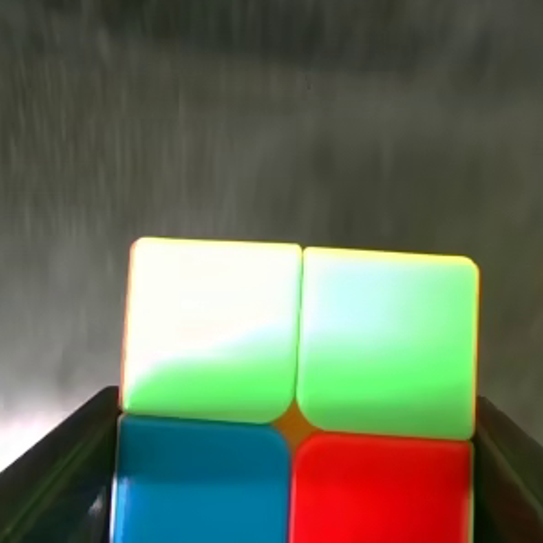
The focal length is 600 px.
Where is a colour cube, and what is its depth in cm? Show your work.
Location: (298, 426)
Edges: (121, 389), (474, 400)
Size in the image = sqrt((474 - 121)^2 + (400 - 389)^2) = 353 px
True size: about 4.9 cm
Depth = focal length * true size / size in the image = 600 * 4.9 / 353 = 8.3 cm
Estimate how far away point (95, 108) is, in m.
0.23
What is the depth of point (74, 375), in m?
0.21
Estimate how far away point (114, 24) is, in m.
0.24
